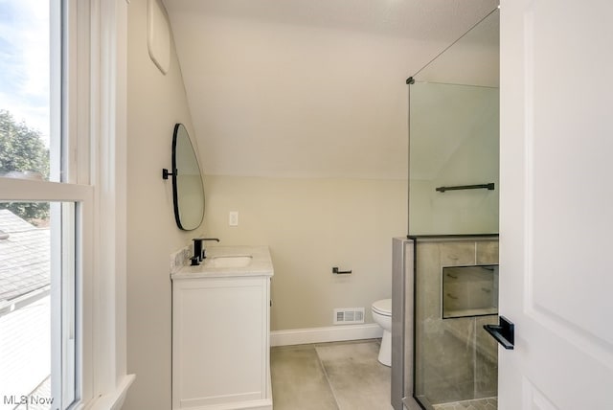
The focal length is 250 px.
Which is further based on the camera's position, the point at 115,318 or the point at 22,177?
the point at 115,318

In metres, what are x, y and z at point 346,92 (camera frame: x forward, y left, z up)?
(1.86, -0.29, 0.83)

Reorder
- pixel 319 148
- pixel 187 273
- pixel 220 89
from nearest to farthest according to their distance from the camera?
1. pixel 187 273
2. pixel 220 89
3. pixel 319 148

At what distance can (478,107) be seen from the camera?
1.62m

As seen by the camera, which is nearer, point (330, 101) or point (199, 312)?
point (199, 312)

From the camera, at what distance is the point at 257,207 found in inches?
91.2

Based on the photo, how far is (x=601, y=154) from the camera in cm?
49

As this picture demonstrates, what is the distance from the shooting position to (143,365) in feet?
3.55

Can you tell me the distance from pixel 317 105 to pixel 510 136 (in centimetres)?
139

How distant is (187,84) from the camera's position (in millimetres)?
1692

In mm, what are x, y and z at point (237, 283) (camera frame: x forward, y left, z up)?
(1488, 408, -459)

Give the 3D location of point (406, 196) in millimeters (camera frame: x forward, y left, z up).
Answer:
(2551, -1008, 82)

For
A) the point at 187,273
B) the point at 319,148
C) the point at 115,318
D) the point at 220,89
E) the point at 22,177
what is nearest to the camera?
the point at 22,177

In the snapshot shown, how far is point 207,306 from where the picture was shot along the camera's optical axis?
1468 mm

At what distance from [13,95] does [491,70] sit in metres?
2.06

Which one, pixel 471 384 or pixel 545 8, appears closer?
pixel 545 8

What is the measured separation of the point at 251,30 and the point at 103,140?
1.11m

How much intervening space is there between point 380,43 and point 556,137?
1378mm

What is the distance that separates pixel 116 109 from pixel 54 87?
16 cm

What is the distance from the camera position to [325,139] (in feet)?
6.98

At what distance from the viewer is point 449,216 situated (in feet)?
5.55

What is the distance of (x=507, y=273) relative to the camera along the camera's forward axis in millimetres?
756

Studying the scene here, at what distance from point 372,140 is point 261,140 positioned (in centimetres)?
95
